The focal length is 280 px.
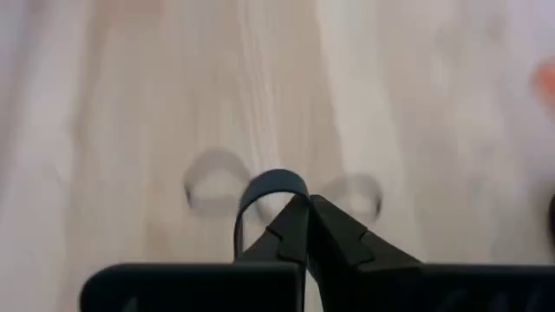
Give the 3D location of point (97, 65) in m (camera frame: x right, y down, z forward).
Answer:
(-0.143, -0.073, 0.220)

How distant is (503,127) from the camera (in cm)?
22.8

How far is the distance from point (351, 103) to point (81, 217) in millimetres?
209

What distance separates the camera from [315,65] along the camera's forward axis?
0.23m

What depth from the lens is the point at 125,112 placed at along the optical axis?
0.21 m

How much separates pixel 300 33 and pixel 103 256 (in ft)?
0.74

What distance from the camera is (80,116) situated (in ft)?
0.67

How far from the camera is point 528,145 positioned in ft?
0.73

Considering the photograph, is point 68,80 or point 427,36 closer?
point 68,80

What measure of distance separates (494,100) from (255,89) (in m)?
0.20

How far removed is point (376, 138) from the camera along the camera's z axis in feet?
0.71

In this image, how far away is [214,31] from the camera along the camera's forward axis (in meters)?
0.24

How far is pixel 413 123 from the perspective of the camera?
22.3 centimetres

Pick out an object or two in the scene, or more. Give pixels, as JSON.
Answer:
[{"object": "dark band", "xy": [259, 192]}]

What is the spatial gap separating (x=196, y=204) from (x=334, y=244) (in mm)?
138

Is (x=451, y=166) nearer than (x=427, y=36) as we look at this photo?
Yes

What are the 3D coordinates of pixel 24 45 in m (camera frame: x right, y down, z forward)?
(-0.202, -0.089, 0.222)
